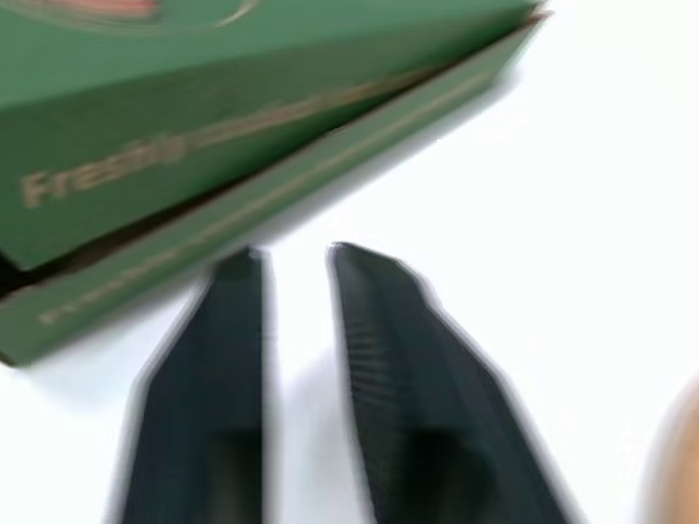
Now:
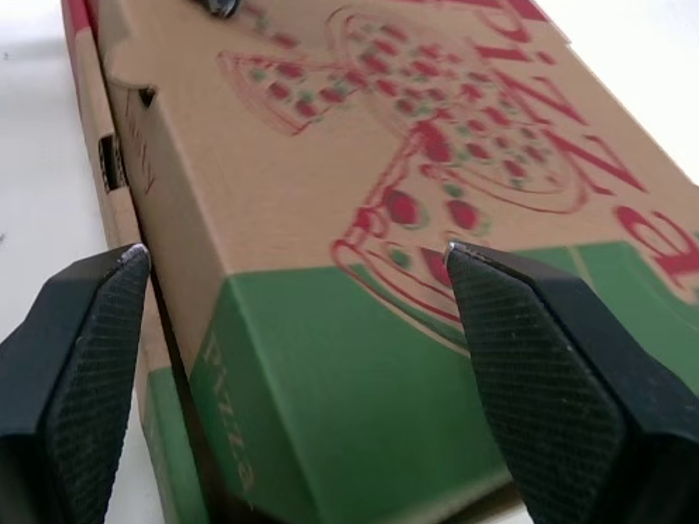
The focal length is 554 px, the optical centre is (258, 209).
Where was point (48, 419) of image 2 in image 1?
on the gripper
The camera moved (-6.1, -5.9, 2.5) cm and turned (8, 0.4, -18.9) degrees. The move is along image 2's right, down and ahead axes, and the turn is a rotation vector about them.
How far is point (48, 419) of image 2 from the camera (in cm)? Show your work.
Match in image 1: it moves with the camera, so can't triangulate
Depth by eye ≈ 5.9 cm
